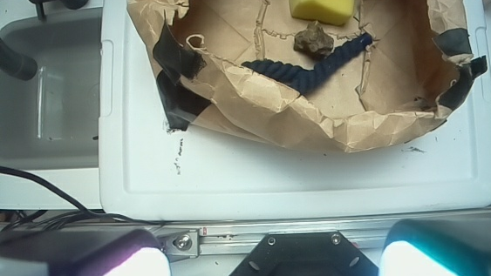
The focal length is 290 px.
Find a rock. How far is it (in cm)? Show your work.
Location: (314, 39)
Edges: (302, 31), (324, 55)
Size in the image = √((324 - 302)² + (55 - 31)²) = 33 px
Real size ≈ 3.3 cm
Depth = focal length · real size / size in the image = 290 · 3.3 / 33 = 29.0 cm
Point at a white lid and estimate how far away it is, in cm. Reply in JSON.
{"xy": [289, 179], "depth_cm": 28.5}
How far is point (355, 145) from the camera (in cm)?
19.8
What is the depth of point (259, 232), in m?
0.283
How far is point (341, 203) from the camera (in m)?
0.282
